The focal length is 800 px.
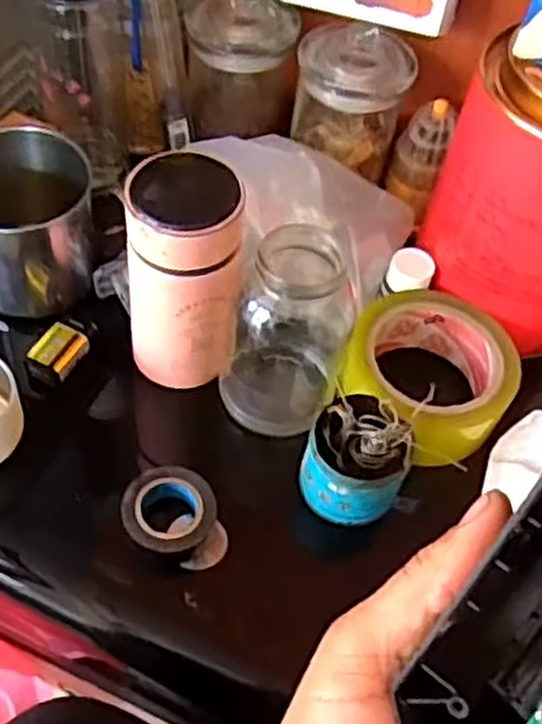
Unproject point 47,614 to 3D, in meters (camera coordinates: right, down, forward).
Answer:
(-0.132, 0.149, 0.463)

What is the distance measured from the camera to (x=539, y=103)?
17.53 inches

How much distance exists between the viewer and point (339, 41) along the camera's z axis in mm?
538

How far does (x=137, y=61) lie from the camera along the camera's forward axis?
1.789 ft

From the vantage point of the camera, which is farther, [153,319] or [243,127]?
[243,127]

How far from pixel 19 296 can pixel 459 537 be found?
382 millimetres

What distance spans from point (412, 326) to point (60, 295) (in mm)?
234

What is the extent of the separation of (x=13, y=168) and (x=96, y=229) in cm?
6.3

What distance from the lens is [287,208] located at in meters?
0.519

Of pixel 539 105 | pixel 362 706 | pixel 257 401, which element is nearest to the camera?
pixel 362 706

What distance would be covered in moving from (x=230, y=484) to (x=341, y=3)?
0.326m

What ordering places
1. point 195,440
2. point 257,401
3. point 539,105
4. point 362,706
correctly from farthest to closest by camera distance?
point 195,440 → point 257,401 → point 539,105 → point 362,706

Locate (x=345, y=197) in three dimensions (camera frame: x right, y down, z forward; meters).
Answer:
(0.048, -0.108, 0.537)

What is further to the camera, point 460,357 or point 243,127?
point 243,127

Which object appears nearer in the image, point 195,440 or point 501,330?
point 501,330

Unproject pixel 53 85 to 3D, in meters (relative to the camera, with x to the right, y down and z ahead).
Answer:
(-0.146, -0.185, 0.544)

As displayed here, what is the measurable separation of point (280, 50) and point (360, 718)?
0.470m

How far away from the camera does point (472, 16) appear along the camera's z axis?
1.772 ft

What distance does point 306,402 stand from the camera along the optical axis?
1.617ft

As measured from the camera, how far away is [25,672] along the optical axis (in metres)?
0.518

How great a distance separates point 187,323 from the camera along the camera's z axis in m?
0.465

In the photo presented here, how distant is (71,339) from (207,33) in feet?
0.761

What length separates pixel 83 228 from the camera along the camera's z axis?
51.5 centimetres
